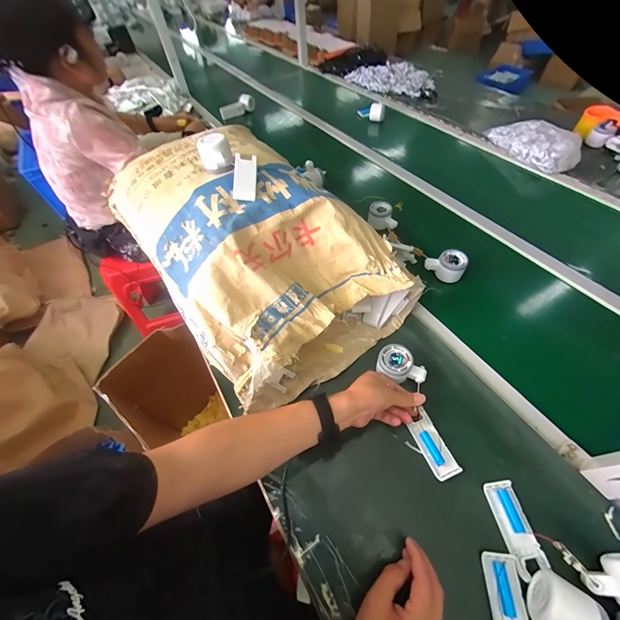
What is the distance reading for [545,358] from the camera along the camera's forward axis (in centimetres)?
59.3

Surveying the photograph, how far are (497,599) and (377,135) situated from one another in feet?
4.898

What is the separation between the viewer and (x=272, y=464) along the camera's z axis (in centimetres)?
37.3

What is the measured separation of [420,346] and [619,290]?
2.571 ft

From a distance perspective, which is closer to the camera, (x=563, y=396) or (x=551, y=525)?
(x=551, y=525)

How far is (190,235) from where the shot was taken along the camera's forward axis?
1.716 feet

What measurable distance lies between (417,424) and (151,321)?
4.707ft

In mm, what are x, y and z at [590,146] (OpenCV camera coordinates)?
(974, -567, 994)

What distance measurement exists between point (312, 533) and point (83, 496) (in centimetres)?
30.2

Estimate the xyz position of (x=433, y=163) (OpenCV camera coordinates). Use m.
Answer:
(0.534, -0.633, 1.239)

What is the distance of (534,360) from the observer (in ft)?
1.944

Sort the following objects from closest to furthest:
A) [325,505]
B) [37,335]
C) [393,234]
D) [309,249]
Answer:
1. [325,505]
2. [309,249]
3. [393,234]
4. [37,335]

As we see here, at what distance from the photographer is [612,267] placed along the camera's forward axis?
2.850 feet

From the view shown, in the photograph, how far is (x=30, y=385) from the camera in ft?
4.327

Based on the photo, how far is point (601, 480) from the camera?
39.1 centimetres

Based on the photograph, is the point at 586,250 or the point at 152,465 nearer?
the point at 152,465

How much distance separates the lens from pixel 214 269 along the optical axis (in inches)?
18.25

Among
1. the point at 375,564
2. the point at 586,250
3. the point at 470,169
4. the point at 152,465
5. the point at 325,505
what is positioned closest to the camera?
the point at 152,465

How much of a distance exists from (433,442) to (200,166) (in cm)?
68.3

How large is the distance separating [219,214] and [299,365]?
1.019 ft

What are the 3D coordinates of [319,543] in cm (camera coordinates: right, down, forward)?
(1.3, 32.7, 40.1)

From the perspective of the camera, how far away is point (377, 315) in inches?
22.92
